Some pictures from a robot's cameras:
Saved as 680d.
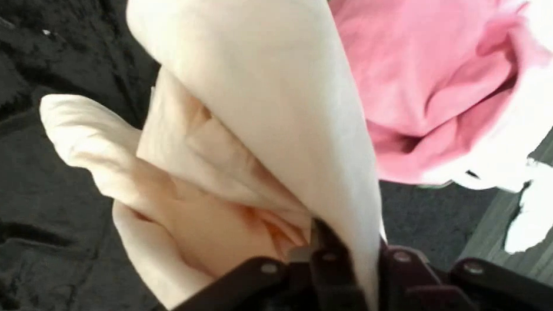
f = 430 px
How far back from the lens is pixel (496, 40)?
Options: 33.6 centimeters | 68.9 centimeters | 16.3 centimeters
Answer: 33.6 centimeters
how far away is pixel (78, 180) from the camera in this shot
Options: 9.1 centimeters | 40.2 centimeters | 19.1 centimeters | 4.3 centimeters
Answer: 40.2 centimeters
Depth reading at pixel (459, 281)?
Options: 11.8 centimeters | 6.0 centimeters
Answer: 11.8 centimeters
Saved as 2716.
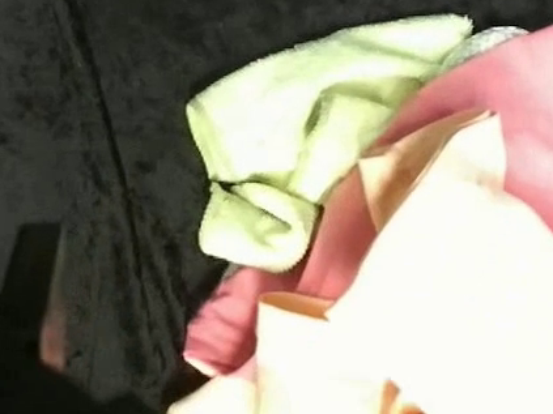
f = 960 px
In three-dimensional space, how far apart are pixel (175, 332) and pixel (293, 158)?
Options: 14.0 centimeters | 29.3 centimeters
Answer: 14.0 centimeters
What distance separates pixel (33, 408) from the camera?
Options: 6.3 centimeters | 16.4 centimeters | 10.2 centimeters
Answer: 10.2 centimeters
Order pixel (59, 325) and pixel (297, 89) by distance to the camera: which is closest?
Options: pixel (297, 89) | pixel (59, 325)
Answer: pixel (59, 325)
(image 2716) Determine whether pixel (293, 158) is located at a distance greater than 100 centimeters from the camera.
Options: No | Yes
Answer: No
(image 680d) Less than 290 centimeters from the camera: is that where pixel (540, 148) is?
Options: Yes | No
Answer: Yes
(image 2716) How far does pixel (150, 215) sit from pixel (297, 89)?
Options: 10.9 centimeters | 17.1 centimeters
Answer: 10.9 centimeters
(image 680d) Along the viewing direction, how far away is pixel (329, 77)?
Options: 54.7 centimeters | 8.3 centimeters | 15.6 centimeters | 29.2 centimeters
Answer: 15.6 centimeters
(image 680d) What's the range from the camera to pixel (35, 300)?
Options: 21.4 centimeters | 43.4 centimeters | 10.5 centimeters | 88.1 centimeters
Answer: 43.4 centimeters
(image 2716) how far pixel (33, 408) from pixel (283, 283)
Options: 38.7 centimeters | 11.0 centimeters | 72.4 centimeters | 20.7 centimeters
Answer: 38.7 centimeters
